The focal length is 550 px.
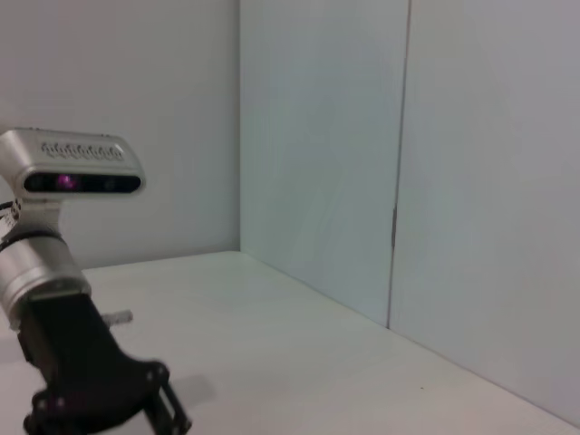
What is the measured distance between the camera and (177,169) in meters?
0.913

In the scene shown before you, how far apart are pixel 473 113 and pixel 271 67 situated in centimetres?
38.7

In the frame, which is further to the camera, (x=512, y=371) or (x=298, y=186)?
(x=298, y=186)

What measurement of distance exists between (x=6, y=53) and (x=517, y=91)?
2.110 ft

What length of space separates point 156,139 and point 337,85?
1.075ft

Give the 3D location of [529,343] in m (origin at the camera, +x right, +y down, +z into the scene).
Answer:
(0.219, 0.117, 0.519)

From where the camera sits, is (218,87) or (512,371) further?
(218,87)

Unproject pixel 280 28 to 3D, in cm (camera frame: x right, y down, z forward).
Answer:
(-2.3, -27.9, 80.6)

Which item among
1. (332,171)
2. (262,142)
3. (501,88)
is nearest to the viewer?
(501,88)

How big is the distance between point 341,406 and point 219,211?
51.8 centimetres

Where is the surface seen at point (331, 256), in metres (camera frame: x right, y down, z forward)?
(0.049, 0.051, 0.766)

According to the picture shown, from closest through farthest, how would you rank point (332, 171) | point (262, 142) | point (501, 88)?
point (501, 88) < point (332, 171) < point (262, 142)

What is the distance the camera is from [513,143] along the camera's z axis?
0.507m

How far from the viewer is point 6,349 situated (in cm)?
60.9

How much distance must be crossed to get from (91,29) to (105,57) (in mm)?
42

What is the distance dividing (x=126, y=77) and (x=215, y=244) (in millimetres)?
320

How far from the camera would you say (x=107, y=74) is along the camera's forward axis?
0.817 meters

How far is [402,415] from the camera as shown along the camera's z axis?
51.5cm

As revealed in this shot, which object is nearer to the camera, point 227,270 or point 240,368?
point 240,368

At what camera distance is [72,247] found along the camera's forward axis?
859mm

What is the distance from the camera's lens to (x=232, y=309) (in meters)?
0.744

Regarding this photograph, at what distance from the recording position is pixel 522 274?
516mm

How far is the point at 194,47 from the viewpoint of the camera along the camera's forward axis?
0.874 metres
